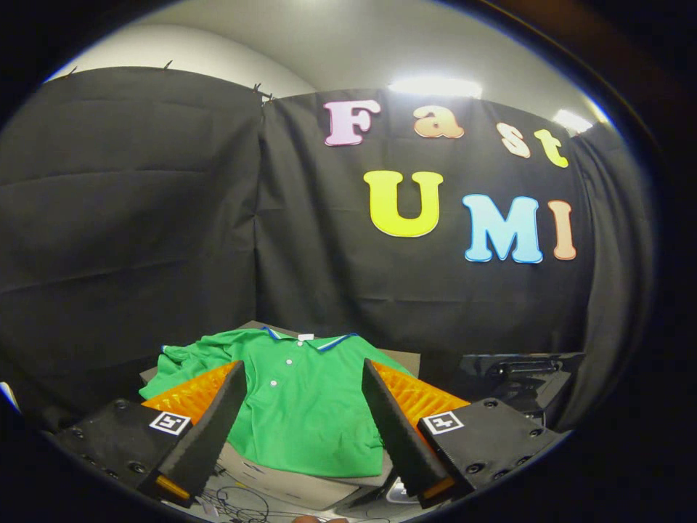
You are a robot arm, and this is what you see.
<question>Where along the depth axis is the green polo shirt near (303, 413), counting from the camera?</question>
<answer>22.6 centimetres</answer>
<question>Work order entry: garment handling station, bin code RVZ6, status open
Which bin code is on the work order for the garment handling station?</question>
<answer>RVZ6</answer>
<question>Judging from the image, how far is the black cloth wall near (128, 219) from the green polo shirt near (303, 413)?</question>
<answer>78.2 centimetres</answer>
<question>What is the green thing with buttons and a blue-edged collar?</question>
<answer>A polo shirt</answer>
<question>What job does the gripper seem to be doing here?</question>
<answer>Handling or folding a garment</answer>
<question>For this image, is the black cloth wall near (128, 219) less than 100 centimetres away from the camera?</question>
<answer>yes</answer>
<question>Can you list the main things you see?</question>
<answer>Shirt, two gripper fingers, black curtains, colourful letters, ceiling lights, cables</answer>
